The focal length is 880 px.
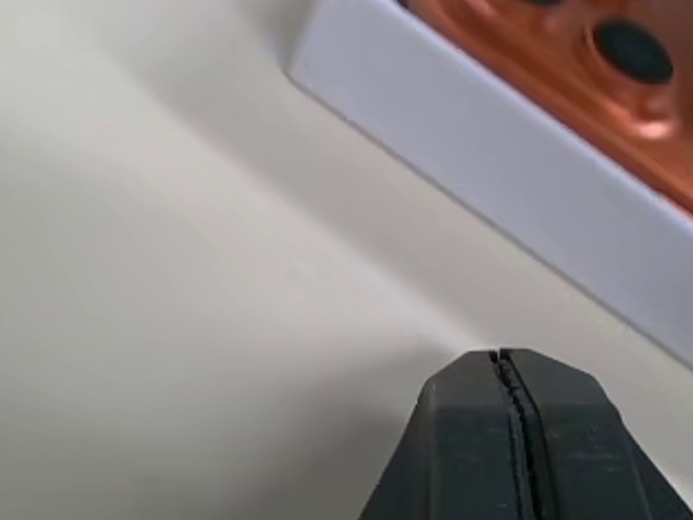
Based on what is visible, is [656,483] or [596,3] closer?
[656,483]

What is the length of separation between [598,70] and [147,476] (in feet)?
0.262

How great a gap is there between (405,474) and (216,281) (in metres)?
0.048

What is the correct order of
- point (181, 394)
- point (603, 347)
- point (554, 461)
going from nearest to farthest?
point (554, 461), point (181, 394), point (603, 347)

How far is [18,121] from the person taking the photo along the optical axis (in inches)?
4.55

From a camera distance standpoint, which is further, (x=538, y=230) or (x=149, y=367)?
(x=538, y=230)

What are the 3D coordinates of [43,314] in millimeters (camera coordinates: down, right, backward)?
(6, -34, -102)

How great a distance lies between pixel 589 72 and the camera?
0.399 feet

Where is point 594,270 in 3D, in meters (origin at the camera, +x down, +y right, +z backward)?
(0.002, 0.037, -0.127)

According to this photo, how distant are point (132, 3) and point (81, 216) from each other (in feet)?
0.129

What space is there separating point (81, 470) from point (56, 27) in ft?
0.212

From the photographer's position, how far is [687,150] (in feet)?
0.400

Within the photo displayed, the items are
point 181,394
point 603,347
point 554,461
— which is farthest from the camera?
point 603,347

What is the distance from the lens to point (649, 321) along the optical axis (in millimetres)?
127

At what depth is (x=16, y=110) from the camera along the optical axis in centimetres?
11.7

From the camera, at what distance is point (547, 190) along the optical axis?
123 millimetres

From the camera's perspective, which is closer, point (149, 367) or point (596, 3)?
point (149, 367)

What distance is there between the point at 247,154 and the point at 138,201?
0.70 inches

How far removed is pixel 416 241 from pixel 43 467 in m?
0.059

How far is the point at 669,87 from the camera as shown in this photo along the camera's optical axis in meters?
0.126

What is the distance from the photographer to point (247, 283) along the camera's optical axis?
0.370 feet

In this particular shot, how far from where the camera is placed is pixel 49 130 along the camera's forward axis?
0.382ft

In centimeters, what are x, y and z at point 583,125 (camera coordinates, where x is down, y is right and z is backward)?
(-1.9, 3.3, -12.0)
